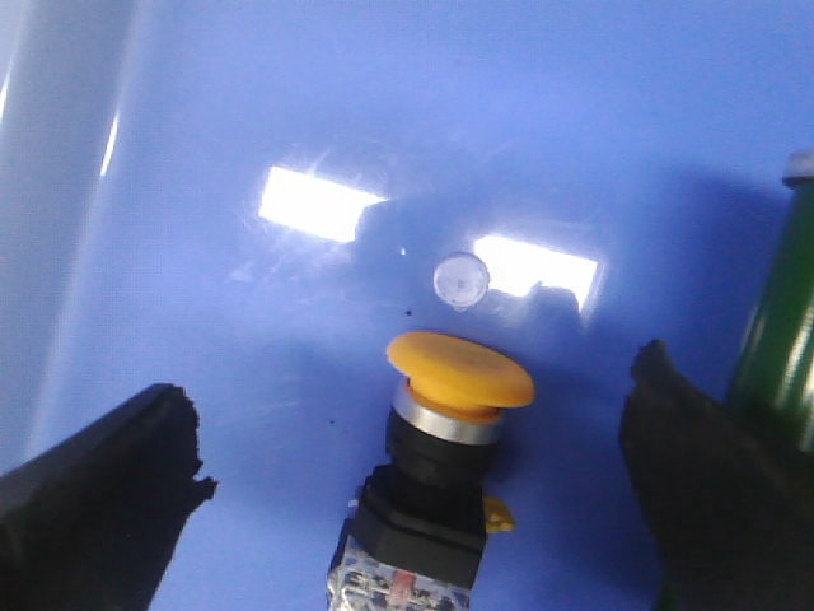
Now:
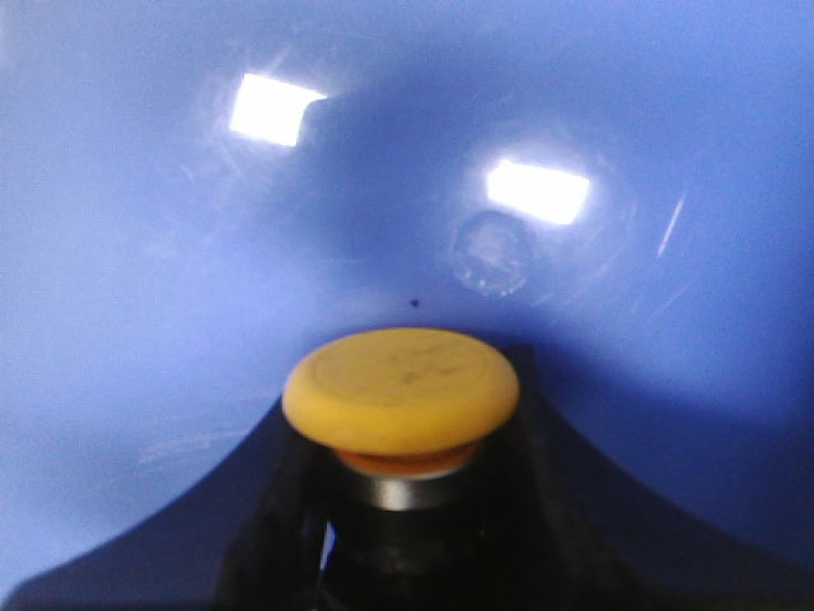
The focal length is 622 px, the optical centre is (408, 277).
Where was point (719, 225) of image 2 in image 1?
[610, 262]
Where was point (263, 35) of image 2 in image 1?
[315, 140]
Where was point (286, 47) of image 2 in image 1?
[329, 148]
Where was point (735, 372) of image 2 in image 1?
[628, 362]
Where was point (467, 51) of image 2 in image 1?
[443, 151]
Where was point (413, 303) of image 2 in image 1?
[408, 313]
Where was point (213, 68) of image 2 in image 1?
[282, 160]
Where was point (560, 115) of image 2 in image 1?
[503, 190]
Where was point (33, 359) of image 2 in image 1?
[150, 351]
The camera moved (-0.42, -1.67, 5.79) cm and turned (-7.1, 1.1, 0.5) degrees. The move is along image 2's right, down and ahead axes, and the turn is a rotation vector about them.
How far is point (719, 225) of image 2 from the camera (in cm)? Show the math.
Same point in image 1: (610, 262)
Lens distortion: small
Corrected for the turn = (610, 262) rotated by (7.1, -1.1, -0.5) degrees = (599, 183)
Disparity in x = 599 − 719 = -120 px
Pixels from centre = 599 − 408 = 191 px
Depth = (focal length × move right − pixels from centre × move ahead) ÷ disparity = (622 × (-0.42) − 191 × 5.79) ÷ (-120) = (-261.24 − 1105.89) ÷ (-120) = -1367.13 ÷ (-120) = 11.4 cm
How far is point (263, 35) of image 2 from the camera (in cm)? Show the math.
Same point in image 1: (315, 140)
Lens distortion: small
Corrected for the turn = (315, 140) rotated by (7.1, -1.1, -0.5) degrees = (298, 57)
Disparity in x = 298 − 263 = 35 px
Pixels from centre = 298 − 408 = -110 px
Depth = (focal length × move right − pixels from centre × move ahead) ÷ disparity = (622 × (-0.42) − (-110) × 5.79) ÷ 35 = (-261.24 − (-636.9)) ÷ 35 = 375.66 ÷ 35 = 10.7 cm
